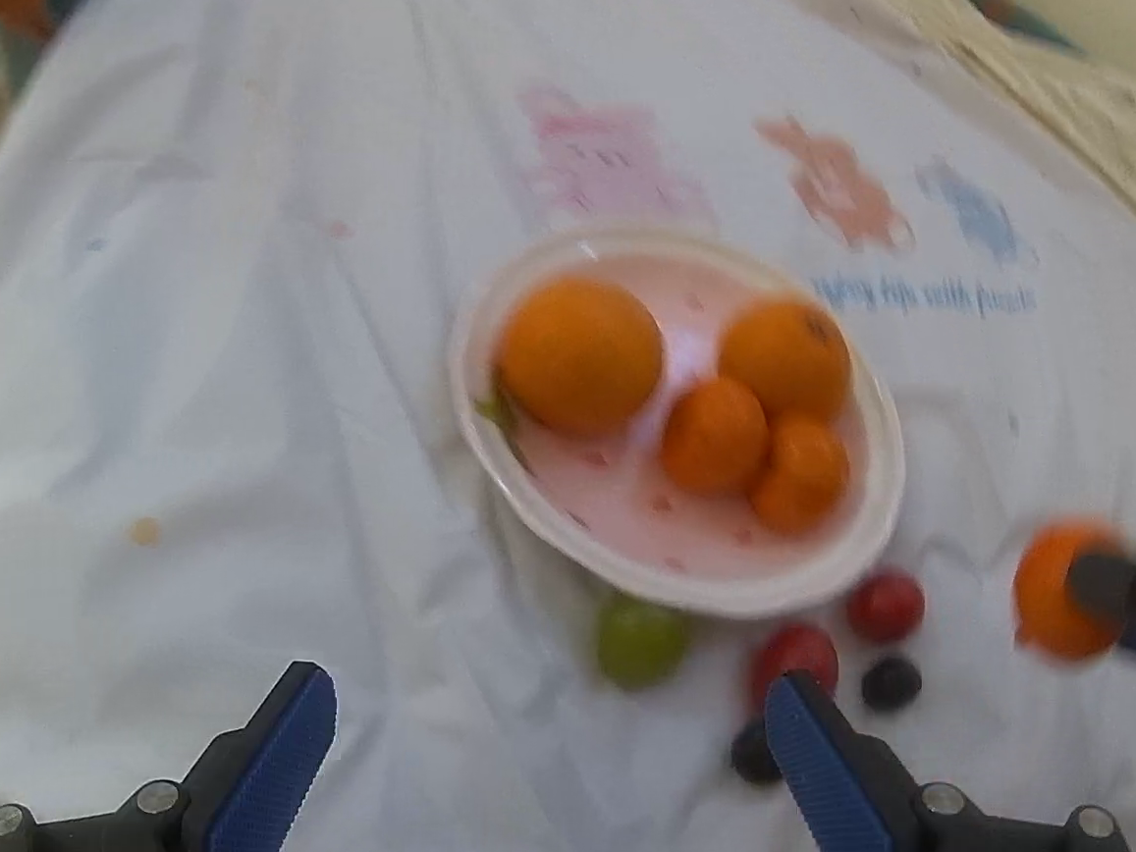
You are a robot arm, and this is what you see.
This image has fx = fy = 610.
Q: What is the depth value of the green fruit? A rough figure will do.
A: 7 inches
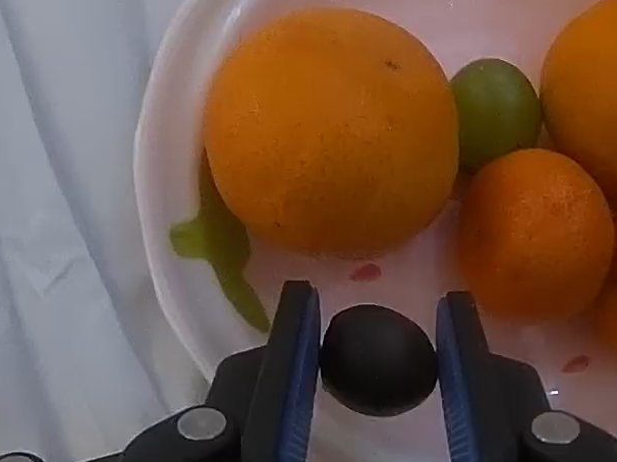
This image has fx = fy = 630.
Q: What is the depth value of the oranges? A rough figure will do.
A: 5 inches
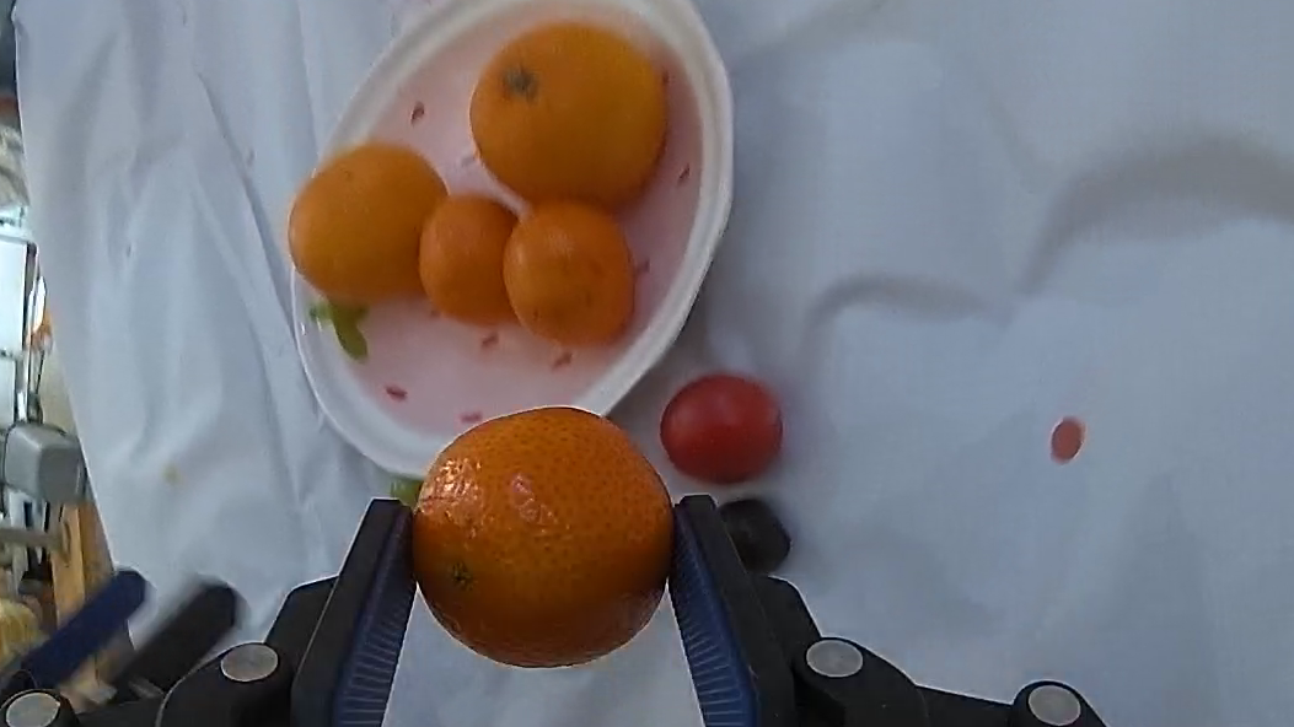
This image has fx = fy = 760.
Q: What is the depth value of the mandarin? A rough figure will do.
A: 4 inches
